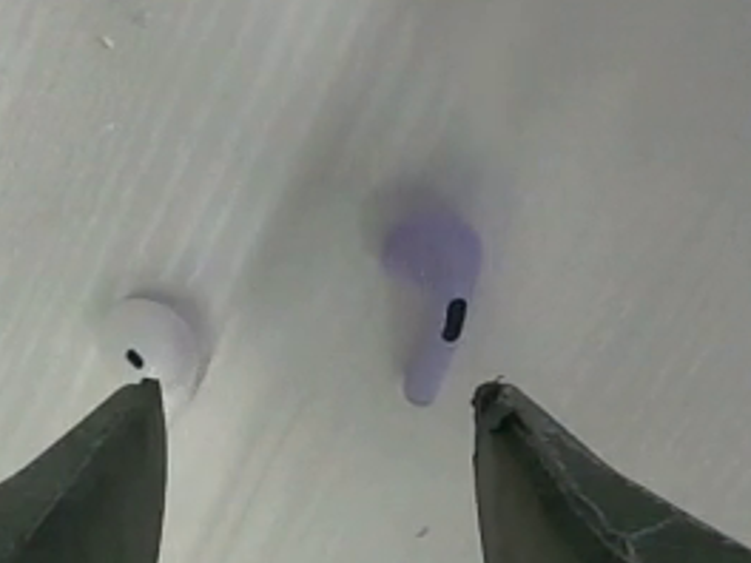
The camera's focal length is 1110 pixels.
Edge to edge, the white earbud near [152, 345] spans 1.9 cm.
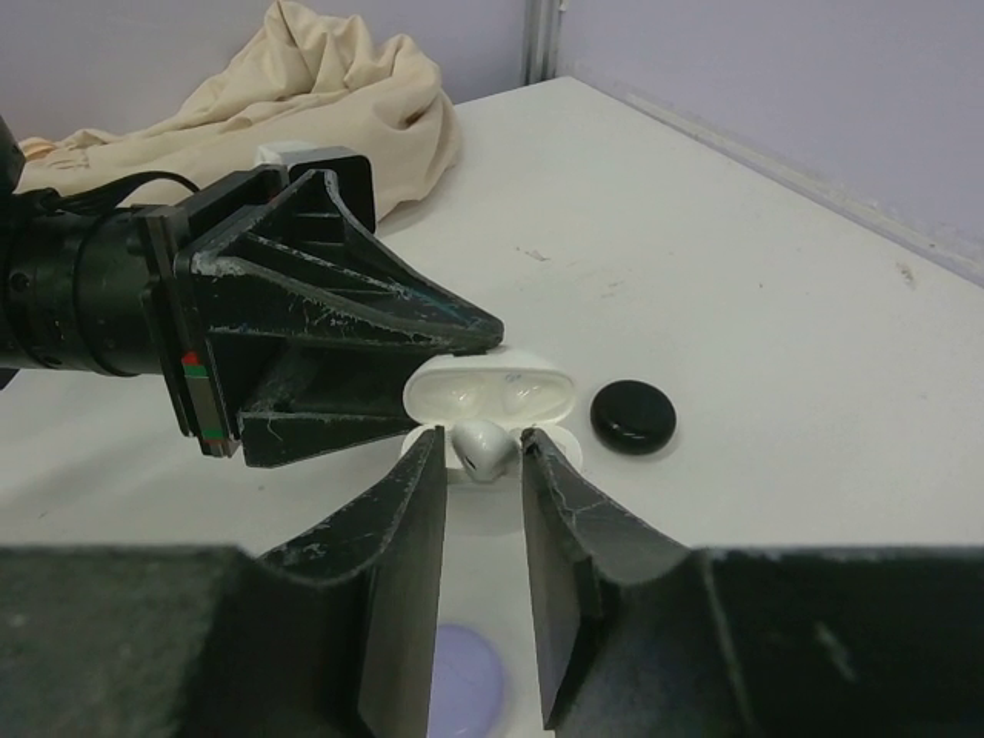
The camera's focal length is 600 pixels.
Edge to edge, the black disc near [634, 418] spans 4.8 cm.
